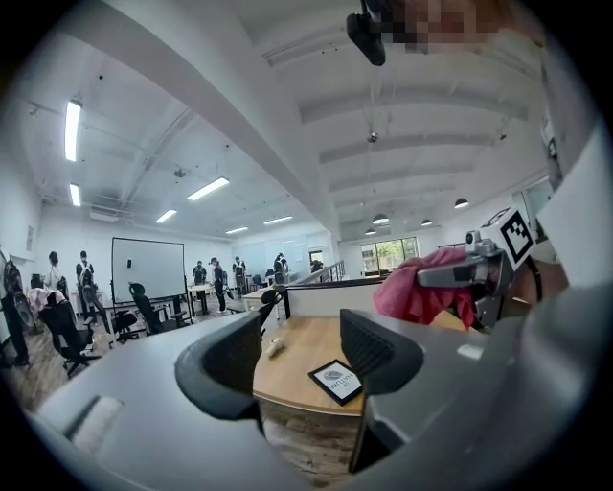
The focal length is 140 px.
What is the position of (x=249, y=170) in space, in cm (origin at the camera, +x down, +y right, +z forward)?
(-197.7, -146.2, 353.0)

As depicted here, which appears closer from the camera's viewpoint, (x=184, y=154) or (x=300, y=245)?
(x=184, y=154)

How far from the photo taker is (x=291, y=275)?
5.94m

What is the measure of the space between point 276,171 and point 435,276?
5.075 ft

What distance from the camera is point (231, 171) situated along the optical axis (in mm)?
3390

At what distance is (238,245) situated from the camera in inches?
262.28

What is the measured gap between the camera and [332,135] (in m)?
2.75

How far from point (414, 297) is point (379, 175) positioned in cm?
548.3

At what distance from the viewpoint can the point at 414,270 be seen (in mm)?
161

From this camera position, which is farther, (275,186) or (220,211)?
(220,211)

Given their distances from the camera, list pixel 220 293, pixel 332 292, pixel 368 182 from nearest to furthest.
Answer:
pixel 332 292, pixel 220 293, pixel 368 182

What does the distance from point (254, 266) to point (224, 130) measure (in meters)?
6.09

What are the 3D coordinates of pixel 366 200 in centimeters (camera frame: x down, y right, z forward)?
(-176.6, 260.5, 560.3)

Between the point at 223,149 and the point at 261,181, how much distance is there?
65.49 inches

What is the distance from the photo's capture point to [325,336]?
0.81m

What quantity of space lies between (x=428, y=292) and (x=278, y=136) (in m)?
1.56

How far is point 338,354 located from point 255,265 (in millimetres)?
6234

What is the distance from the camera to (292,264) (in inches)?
237.56

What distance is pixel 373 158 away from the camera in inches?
139.00

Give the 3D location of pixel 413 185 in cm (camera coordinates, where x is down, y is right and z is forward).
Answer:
(-231.1, 437.9, 473.9)

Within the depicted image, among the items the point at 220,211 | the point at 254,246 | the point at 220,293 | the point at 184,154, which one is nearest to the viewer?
the point at 184,154

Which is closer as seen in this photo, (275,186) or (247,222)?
(275,186)

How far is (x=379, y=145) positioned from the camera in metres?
3.04
